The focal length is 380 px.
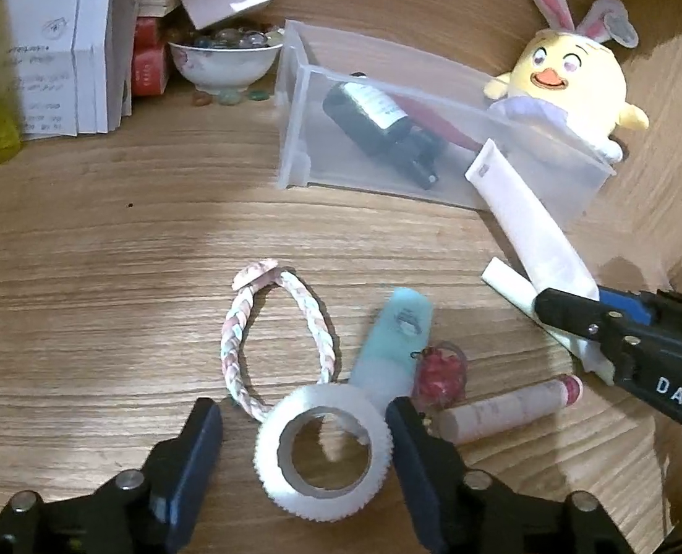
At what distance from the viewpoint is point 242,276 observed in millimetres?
154

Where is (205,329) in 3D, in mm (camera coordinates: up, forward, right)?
(-21, 145, -54)

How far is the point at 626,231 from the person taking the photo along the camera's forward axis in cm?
36.7

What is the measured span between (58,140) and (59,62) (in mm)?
65

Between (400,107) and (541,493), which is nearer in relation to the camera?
(541,493)

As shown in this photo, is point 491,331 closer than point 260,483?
No

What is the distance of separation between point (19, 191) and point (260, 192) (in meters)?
0.160

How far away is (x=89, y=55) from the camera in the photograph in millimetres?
178

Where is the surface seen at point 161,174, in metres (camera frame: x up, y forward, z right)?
(0.065, 0.209, -0.108)

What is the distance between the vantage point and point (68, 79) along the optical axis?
186 millimetres

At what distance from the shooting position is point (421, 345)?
0.491 feet

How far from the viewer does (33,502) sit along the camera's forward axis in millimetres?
50

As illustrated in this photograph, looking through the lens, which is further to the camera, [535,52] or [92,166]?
[535,52]

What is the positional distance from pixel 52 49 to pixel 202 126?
5.32 inches

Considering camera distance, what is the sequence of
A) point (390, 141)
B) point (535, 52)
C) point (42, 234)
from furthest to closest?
point (535, 52) → point (390, 141) → point (42, 234)

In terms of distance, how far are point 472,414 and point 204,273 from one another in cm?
12.8

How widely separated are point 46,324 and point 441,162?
234 mm

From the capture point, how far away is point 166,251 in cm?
16.8

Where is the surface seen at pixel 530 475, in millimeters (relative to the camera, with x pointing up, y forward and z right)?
(-82, 133, 85)

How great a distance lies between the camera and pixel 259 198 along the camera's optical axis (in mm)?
212

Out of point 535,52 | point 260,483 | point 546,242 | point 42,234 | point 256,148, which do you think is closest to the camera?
point 260,483

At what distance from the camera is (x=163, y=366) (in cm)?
12.9

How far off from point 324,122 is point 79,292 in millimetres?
151
